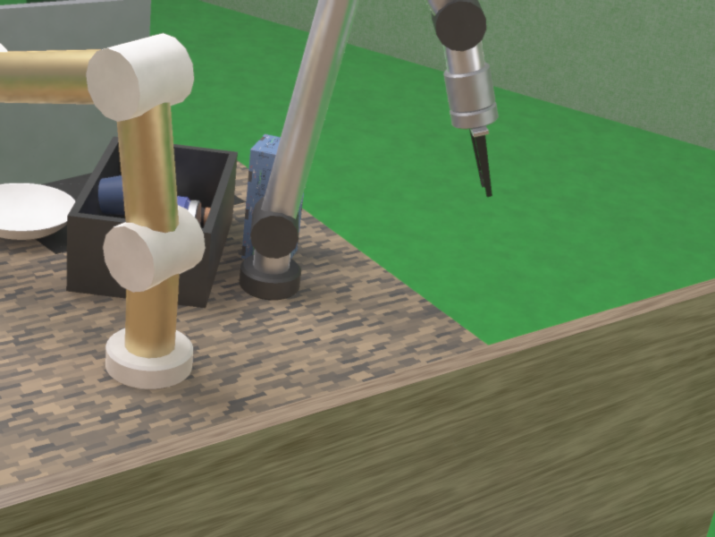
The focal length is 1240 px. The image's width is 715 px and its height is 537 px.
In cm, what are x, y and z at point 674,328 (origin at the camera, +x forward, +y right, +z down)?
(126.6, 32.3, 6.2)

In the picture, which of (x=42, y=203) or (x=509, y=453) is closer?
(x=509, y=453)

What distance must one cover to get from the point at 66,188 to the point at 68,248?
357mm

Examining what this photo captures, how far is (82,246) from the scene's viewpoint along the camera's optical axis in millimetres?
1736

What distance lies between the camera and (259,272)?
71.50 inches

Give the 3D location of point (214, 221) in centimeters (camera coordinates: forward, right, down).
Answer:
(175.3, -20.3, -6.6)

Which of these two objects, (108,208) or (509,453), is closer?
(509,453)

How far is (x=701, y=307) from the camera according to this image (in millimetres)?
1278

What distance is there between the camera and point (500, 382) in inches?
44.48

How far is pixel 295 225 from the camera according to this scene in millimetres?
1773

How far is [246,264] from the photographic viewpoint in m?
1.833

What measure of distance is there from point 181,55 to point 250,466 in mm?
638

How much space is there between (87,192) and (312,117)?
0.351 meters

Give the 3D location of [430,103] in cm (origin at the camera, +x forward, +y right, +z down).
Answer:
(473.2, 27.8, -62.9)

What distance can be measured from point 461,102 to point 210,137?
2.554 meters

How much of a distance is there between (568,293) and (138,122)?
2212 millimetres

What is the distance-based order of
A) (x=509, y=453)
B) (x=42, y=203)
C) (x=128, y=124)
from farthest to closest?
(x=42, y=203)
(x=128, y=124)
(x=509, y=453)

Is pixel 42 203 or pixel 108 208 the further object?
pixel 42 203

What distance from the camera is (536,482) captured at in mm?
1242

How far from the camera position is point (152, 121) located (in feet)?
4.758

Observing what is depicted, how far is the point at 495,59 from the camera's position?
4.959m

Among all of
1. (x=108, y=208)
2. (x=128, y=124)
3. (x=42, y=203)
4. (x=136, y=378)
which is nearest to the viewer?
(x=128, y=124)

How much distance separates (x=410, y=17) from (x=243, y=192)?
3104mm
